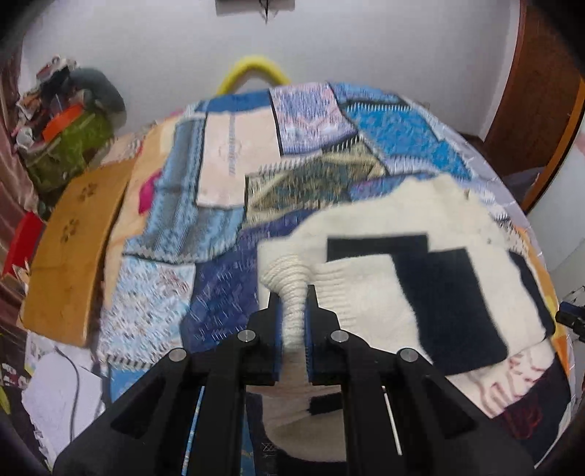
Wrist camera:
What's the z-distance of pixel [255, 337] from the camera? Use inches. Answer in JSON.

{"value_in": 3.1}

In the actual world, pixel [446, 170] is how far from pixel [278, 421]? Use inches. Answer in JSON.

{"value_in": 19.5}

Given pixel [136, 174] and pixel [424, 184], return the one farther from the camera. Answer in JSON.

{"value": "pixel [136, 174]"}

What distance is pixel [278, 421] from the camera at? Use inches. Answer in JSON.

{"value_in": 4.7}

